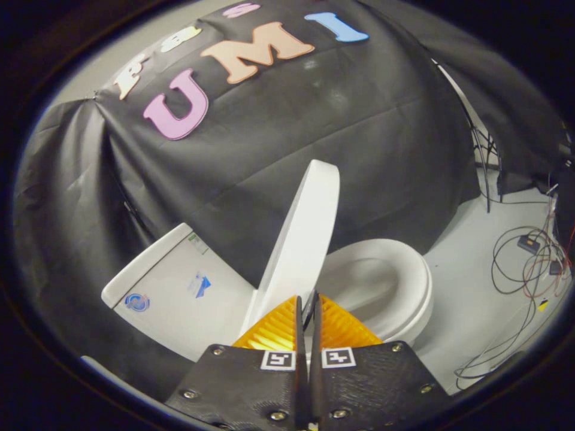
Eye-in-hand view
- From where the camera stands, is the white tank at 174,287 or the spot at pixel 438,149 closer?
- The white tank at 174,287 is nearer.
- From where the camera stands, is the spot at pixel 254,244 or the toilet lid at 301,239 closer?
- The toilet lid at 301,239 is nearer.
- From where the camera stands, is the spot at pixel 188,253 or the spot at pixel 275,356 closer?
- The spot at pixel 275,356 is nearer.
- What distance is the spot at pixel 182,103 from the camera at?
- Roughly 0.597 metres from the viewpoint.
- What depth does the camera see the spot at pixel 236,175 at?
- The spot at pixel 236,175 sits about 0.686 metres away.
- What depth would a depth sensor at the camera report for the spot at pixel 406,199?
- It's about 0.631 metres away.
